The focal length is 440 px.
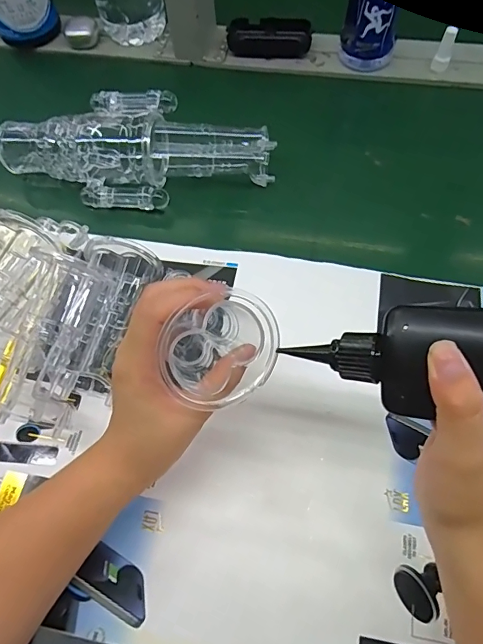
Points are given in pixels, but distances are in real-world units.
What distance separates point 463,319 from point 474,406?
4.0 cm

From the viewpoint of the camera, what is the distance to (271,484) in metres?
0.344

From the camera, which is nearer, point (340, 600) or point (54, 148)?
point (340, 600)

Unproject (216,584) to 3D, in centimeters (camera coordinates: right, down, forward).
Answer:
(-1.8, 19.0, 32.1)

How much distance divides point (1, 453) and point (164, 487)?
14.4cm

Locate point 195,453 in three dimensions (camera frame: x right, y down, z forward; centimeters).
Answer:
(-3.7, 10.6, 35.9)

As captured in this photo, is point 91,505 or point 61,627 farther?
point 61,627

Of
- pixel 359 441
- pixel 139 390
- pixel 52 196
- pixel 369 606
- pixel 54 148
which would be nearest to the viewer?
pixel 139 390

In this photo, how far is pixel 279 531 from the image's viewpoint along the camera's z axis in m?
0.332

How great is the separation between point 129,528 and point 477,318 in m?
0.288

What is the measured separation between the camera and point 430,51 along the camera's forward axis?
1.836 ft

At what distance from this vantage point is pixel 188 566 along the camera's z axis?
1.079 ft

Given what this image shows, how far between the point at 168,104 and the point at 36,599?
0.464 metres

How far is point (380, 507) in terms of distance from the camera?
1.122 ft

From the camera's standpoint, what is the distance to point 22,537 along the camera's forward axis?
0.290 meters

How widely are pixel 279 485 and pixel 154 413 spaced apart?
13.4 cm

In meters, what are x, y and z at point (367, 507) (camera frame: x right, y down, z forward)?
(0.097, 0.143, 0.342)

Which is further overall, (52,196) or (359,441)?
(52,196)

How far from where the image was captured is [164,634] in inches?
12.21

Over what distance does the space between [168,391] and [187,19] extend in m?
0.505

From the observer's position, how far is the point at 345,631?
0.308m

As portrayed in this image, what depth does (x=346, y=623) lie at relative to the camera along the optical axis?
0.310 meters

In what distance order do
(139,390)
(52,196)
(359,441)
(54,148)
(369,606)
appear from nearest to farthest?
(139,390) < (369,606) < (359,441) < (54,148) < (52,196)
